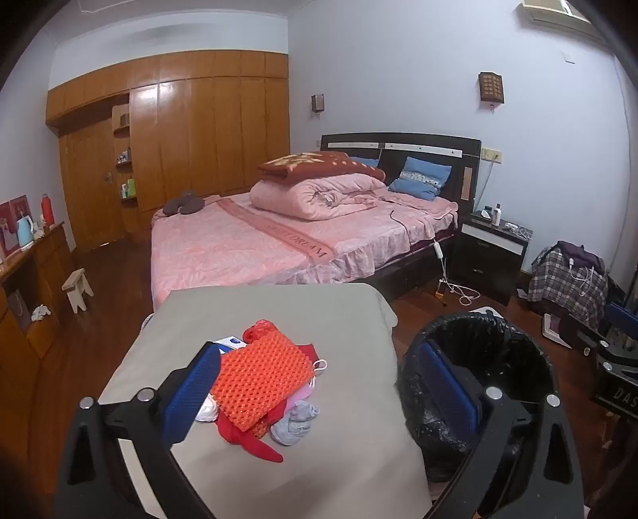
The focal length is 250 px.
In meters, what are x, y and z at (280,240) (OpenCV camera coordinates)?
(-0.170, -0.140, 1.075)

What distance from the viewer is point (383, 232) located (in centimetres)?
118.7

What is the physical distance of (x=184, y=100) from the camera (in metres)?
2.18

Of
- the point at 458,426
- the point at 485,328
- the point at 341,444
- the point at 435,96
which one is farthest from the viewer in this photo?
the point at 435,96

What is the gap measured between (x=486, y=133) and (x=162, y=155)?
3.41 m

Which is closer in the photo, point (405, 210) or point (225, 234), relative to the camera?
point (225, 234)

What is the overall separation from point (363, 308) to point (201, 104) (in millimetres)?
3300

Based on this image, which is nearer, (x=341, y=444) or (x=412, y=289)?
(x=341, y=444)

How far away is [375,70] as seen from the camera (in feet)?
5.89

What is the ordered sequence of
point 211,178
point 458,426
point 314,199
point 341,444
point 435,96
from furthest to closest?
point 211,178, point 435,96, point 314,199, point 341,444, point 458,426

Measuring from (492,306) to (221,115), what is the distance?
3.58m

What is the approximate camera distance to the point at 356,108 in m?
2.19

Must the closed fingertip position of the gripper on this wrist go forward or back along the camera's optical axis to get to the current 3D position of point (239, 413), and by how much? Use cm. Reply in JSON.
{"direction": "forward", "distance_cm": 11.0}

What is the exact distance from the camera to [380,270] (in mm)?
1230

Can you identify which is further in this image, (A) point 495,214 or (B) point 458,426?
(A) point 495,214

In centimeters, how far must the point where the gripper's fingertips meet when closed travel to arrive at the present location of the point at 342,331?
36.5

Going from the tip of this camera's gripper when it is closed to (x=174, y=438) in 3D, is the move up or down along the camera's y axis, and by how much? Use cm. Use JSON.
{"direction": "down", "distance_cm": 2.3}

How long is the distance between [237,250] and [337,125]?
2.28m

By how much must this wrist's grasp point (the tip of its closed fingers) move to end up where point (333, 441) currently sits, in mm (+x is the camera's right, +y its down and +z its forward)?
(20, 198, 147)

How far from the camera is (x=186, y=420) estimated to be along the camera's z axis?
0.07 m

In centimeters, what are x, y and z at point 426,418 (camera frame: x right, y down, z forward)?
(14.9, 20.3, 27.1)

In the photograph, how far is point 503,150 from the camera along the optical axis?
1.23 metres

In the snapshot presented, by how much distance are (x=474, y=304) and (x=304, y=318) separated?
1293 mm

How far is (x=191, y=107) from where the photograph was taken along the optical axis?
2288 millimetres

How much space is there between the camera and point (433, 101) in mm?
1504

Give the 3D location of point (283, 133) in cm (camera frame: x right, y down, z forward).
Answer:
(-53.5, -206.2, 321.5)

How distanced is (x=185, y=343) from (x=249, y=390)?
25.9 centimetres
